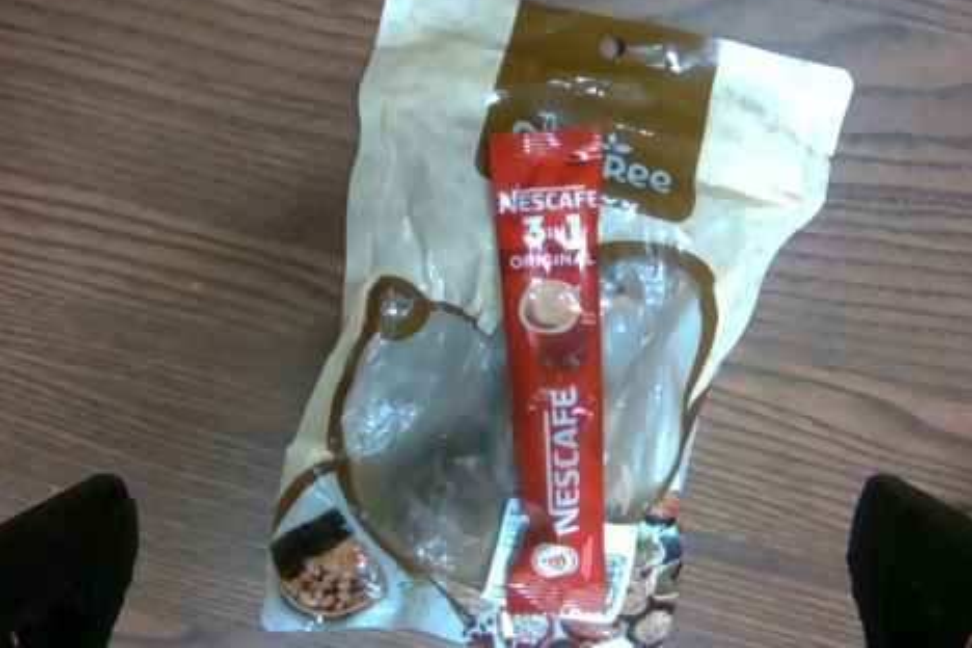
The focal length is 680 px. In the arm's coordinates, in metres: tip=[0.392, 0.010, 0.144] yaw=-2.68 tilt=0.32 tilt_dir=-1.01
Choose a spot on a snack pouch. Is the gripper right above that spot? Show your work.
Snack pouch: pixel (418, 275)
Where the gripper would land: (493, 331)
Error right in the picture: about -0.025 m
Error up in the picture: about 0.017 m
Picture right, in the arm's axes = (cos(yaw), sin(yaw)) = (cos(-2.68), sin(-2.68)) = (-0.895, -0.445)
Picture up, in the arm's axes = (-sin(yaw), cos(yaw)) = (0.445, -0.895)
Move = error right * picture right + error up * picture up = -0.025 * (-0.895, -0.445) + 0.017 * (0.445, -0.895) = (0.030, -0.004) m
Target = tip + move = (0.392, 0.010) + (0.030, -0.004) = (0.422, 0.006) m
Length of the move = sqrt(0.030^2 + (-0.004)^2) = 0.030 m
Lined up (within 0.02 m)? 0.030 >= 0.02, so no
